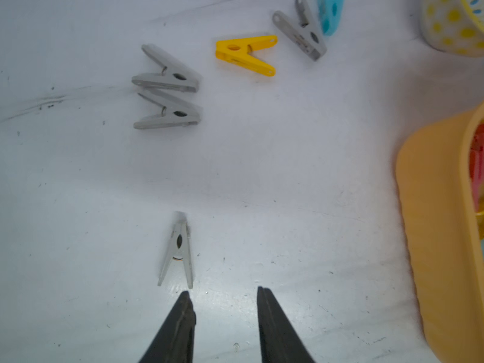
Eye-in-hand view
the yellow clothespin seen at (247, 54) forward offset from fingertips along the gripper's pointing direction: 0.142 m
the yellow clothespin seen at (247, 54) left or right of hand: right
L/R offset from the fingertips to the grey clothespin seen at (180, 248): left 0.035 m
sideways offset of the teal peg seen at (329, 15) from fingertips: right 0.100 m
the grey peg seen at (300, 31) vert. offset from the gripper axis, wrist cam: up 0.118 m
side shift to align with the grey peg seen at (300, 31): right 0.073 m
